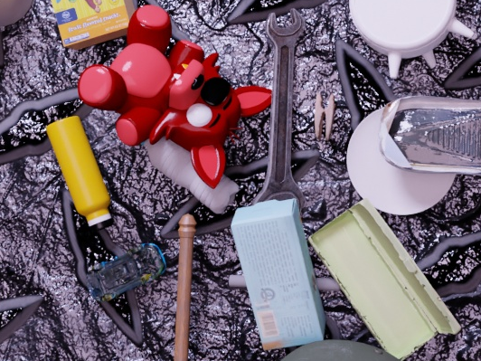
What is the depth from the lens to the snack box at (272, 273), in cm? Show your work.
Edge pixels: (261, 201), (295, 346)
Physical size parallel to the image plane ~ 17.6 cm
Apparent size = sqrt((295 - 261)**2 + (346 - 201)**2) = 149 px
Focal length ~ 830 px
Depth = focal length * physical size / apparent size = 830 * 17.6 / 149 = 98.0 cm
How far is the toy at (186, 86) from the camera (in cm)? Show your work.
Edge pixels: (81, 73), (222, 179)
Physical size parallel to the image plane ~ 21.1 cm
Apparent size = sqrt((222 - 81)**2 + (179 - 73)**2) = 176 px
Depth = focal length * physical size / apparent size = 830 * 21.1 / 176 = 99.5 cm
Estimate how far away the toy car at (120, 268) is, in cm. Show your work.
Edge pixels: (88, 288), (163, 254)
Physical size parallel to the image plane ~ 10.3 cm
Apparent size = sqrt((163 - 88)**2 + (288 - 254)**2) = 82 px
Depth = focal length * physical size / apparent size = 830 * 10.3 / 82 = 104.3 cm
